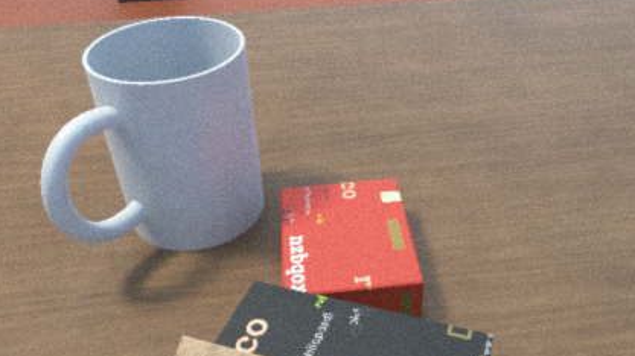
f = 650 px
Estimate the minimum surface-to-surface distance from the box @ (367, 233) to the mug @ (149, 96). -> 1.4 cm.
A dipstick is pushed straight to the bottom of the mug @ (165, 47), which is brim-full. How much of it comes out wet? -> 8.6 cm.
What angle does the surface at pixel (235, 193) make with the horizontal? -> 89°.
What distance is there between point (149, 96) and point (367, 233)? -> 11.2 cm.
